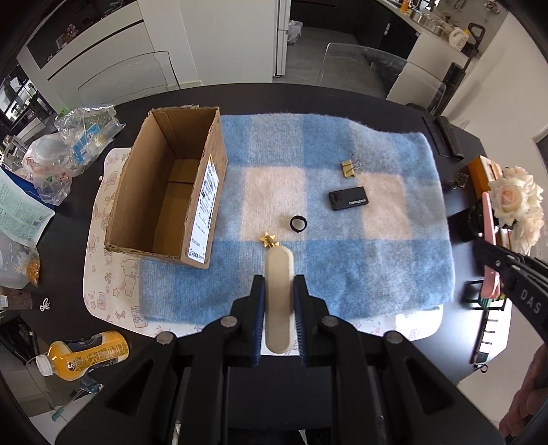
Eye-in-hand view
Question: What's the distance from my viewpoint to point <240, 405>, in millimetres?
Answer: 257 mm

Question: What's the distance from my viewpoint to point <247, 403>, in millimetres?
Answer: 259 mm

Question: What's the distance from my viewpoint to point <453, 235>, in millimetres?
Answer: 348 mm

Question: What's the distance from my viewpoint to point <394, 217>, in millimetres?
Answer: 323 mm

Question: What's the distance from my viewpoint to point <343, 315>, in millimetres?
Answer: 280 mm

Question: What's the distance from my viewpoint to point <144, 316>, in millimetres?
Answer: 255 mm

